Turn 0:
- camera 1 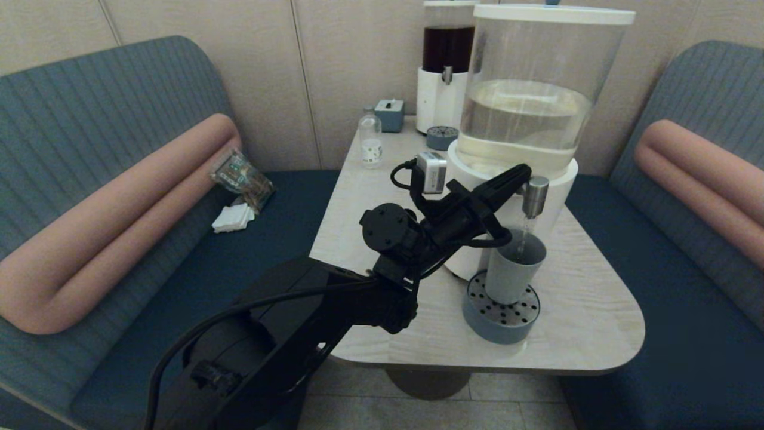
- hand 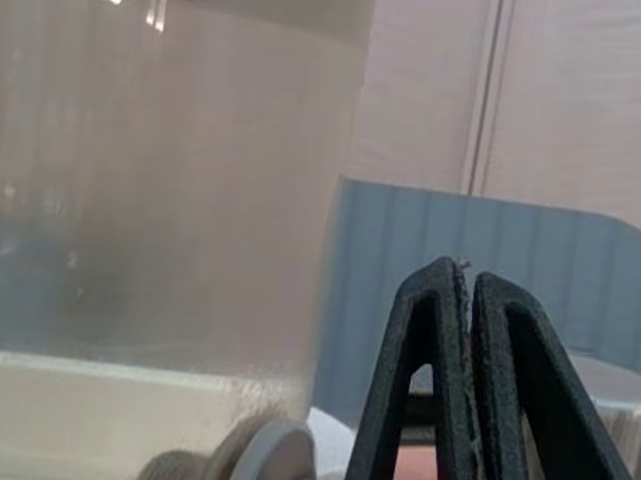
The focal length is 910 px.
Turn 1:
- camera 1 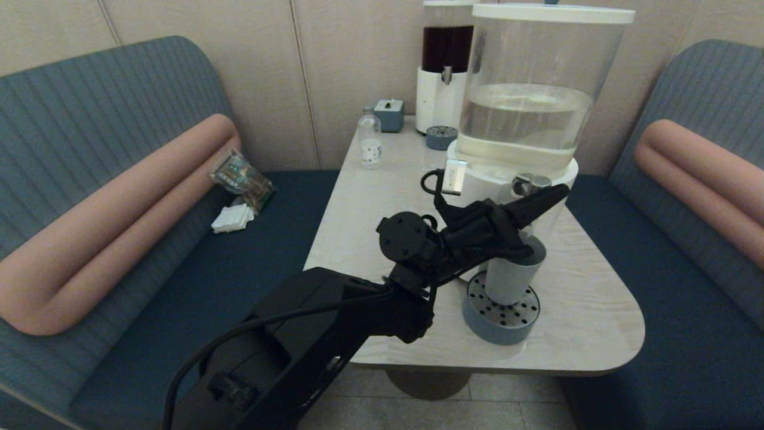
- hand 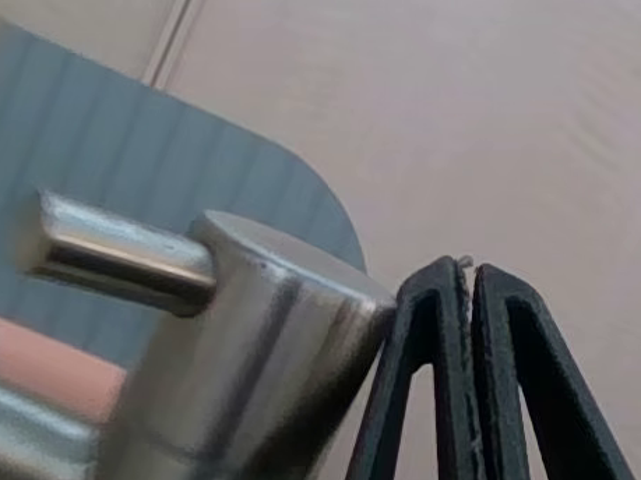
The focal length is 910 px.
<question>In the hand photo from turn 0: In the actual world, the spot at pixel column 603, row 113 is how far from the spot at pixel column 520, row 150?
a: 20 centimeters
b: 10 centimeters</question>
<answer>b</answer>
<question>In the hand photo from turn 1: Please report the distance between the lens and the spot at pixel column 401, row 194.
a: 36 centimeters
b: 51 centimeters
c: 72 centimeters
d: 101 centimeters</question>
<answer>d</answer>
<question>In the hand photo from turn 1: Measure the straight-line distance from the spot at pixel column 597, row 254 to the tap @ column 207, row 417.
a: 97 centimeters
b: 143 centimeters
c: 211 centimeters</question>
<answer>a</answer>
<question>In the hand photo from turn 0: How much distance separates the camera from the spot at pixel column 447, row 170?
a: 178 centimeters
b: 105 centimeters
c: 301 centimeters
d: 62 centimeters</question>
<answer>b</answer>
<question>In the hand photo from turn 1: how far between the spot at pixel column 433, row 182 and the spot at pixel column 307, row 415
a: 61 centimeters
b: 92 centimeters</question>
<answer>b</answer>
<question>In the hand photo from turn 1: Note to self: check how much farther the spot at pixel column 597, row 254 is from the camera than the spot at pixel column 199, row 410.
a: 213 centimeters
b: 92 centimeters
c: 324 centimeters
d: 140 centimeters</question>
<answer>b</answer>
